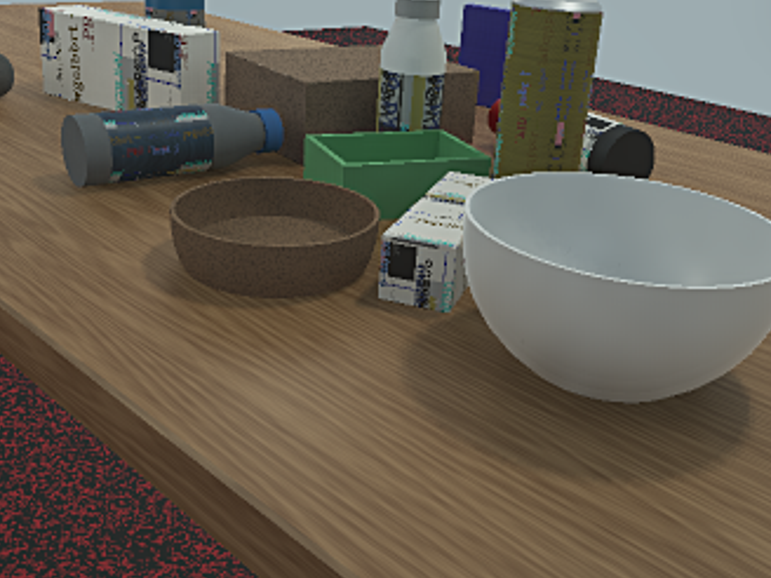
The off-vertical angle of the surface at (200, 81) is 0°.
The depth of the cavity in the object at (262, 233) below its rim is 2.2 centimetres.
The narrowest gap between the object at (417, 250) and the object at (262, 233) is 1.2 centimetres.
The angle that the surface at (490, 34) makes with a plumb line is 0°.
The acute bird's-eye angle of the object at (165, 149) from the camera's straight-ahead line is 51°.
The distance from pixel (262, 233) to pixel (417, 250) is 10.5 centimetres.
